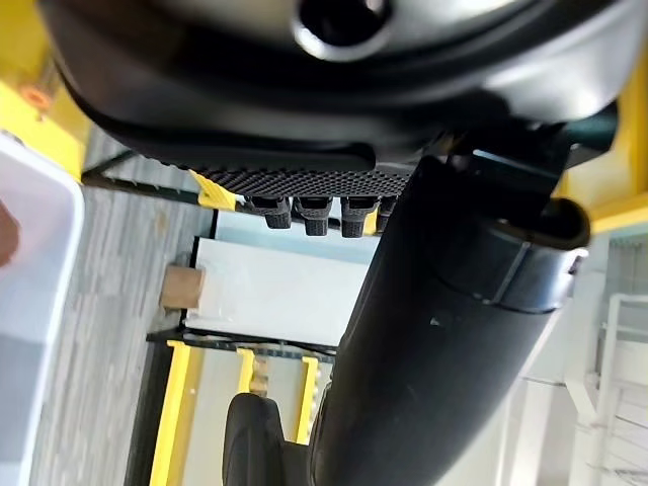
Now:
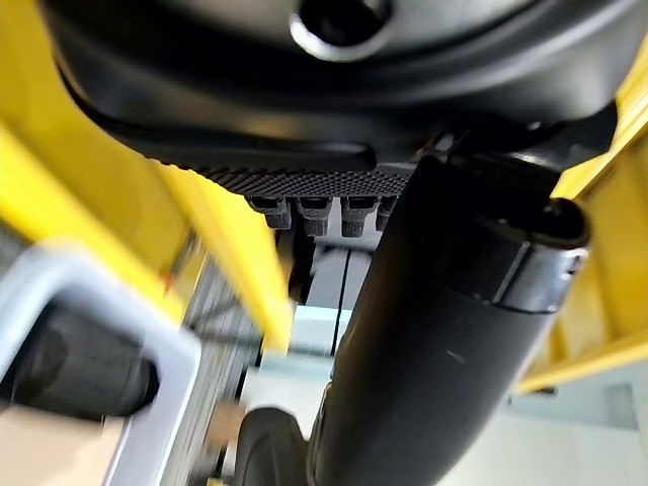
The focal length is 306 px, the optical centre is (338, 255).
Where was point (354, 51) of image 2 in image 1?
on the gripper
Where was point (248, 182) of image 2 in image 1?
on the gripper
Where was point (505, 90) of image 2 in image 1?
on the gripper
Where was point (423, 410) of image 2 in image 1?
on the gripper
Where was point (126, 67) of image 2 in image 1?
on the gripper
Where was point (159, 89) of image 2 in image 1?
on the gripper
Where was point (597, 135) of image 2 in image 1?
on the gripper
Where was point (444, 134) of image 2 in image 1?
on the gripper
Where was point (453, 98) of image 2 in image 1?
on the gripper
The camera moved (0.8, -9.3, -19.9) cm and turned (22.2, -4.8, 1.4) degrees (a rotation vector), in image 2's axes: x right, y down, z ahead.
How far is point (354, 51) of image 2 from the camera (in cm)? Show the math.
Match in image 1: it moves with the camera, so can't triangulate
Estimated depth ≈ 4.3 cm
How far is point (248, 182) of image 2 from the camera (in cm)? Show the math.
Match in image 1: it moves with the camera, so can't triangulate
Estimated depth ≈ 8.2 cm
